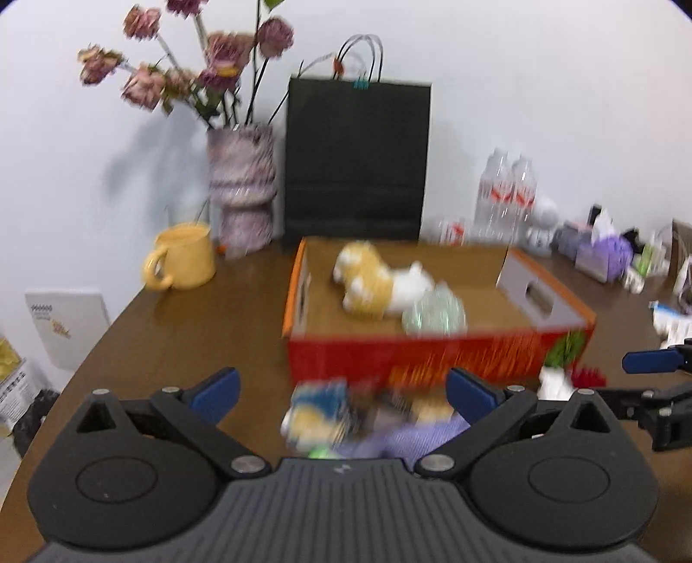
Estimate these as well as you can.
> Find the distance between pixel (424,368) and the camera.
276 millimetres
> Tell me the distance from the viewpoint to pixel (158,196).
634 millimetres
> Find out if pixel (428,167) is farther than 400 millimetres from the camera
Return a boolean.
true
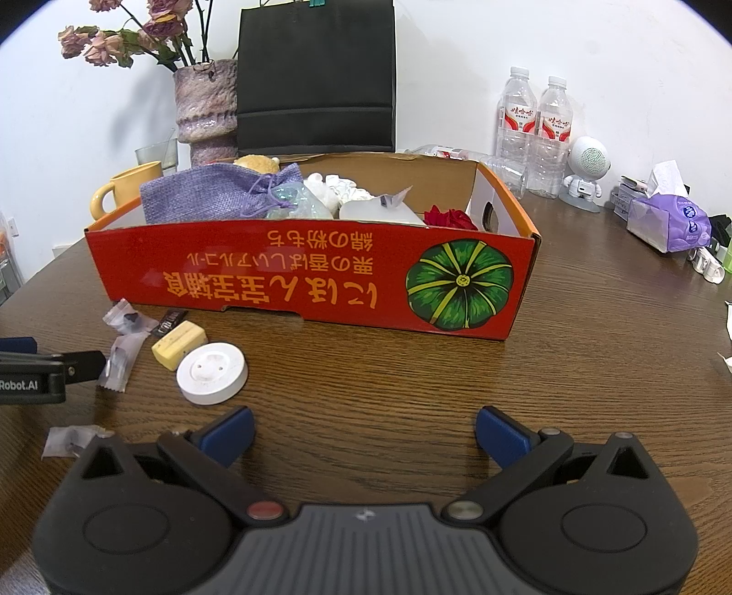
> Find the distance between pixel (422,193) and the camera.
359 millimetres
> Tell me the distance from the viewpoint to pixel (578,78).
391 millimetres
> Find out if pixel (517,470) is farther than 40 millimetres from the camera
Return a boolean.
true
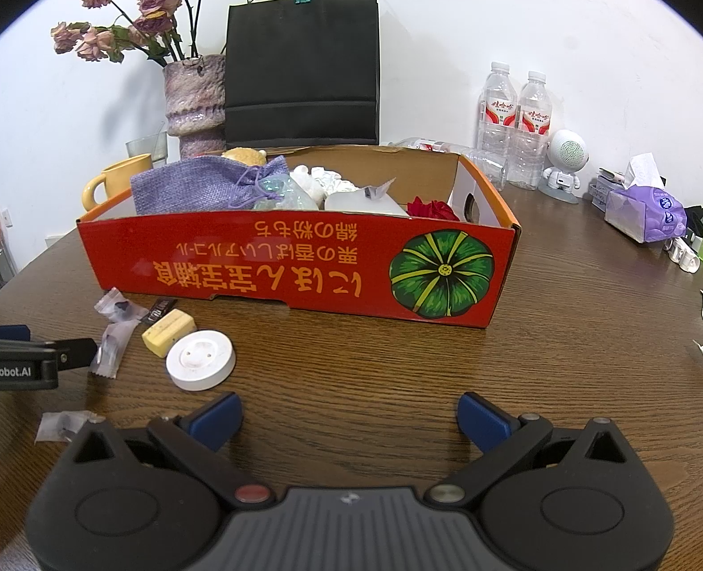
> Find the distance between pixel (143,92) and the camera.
567 millimetres
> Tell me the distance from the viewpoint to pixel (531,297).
233 millimetres
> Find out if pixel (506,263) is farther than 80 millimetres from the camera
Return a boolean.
true
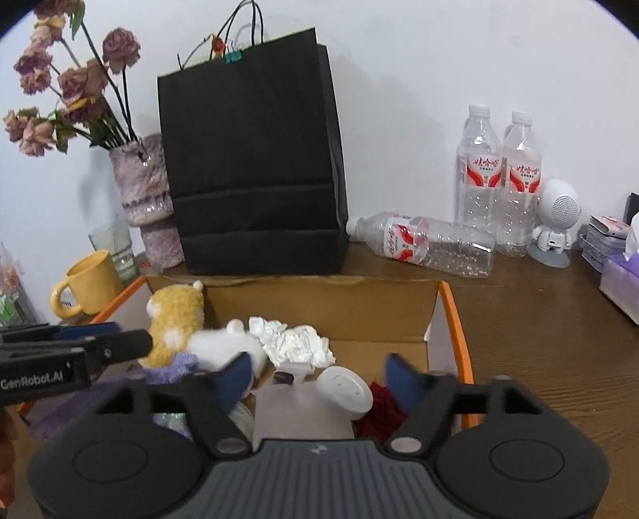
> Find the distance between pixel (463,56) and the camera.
298 millimetres
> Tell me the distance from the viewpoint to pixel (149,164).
388 millimetres
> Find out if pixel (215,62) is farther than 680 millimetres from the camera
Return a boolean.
false
